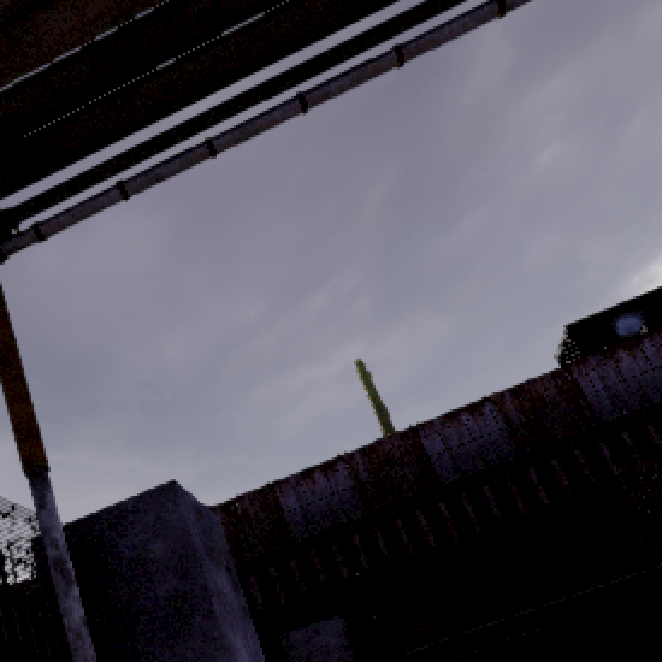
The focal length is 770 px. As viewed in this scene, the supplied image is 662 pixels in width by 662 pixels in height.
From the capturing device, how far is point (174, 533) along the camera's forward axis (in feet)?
8.60

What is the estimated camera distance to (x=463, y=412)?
20617 mm

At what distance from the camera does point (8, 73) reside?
8.28 feet

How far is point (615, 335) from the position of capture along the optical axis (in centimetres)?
2630

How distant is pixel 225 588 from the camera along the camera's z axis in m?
2.78

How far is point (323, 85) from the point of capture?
2929 mm

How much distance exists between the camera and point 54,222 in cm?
286

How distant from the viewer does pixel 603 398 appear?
2032 cm
